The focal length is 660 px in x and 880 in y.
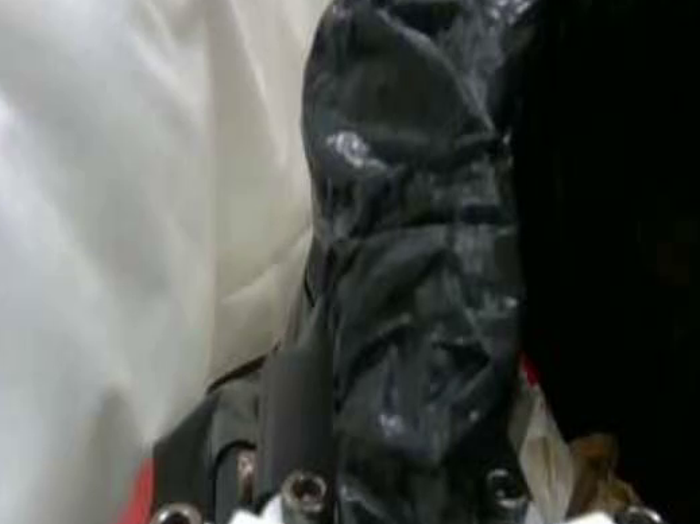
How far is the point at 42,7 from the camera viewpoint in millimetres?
156

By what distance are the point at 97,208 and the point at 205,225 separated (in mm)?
58

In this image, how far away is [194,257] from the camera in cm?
21.0

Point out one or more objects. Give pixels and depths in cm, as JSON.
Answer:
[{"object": "crinkled bag", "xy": [416, 190], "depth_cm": 11.1}]

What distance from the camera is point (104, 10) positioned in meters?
0.175

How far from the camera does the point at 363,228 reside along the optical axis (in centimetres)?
11.2

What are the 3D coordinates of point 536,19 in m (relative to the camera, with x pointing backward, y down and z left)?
(-0.123, -0.032, -0.033)

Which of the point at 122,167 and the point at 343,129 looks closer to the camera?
the point at 343,129

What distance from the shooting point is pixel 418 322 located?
0.104 meters

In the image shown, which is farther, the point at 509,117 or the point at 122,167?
the point at 122,167

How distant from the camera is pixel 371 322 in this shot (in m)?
0.105

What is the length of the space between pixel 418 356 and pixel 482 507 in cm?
1.9

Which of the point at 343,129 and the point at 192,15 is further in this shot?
the point at 192,15

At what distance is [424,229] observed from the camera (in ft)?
0.358

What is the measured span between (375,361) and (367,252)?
0.56 inches

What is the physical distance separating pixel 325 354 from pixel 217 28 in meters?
0.146

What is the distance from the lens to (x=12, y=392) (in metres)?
0.139

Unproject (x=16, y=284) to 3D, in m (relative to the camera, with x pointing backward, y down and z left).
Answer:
(-0.141, 0.004, 0.074)
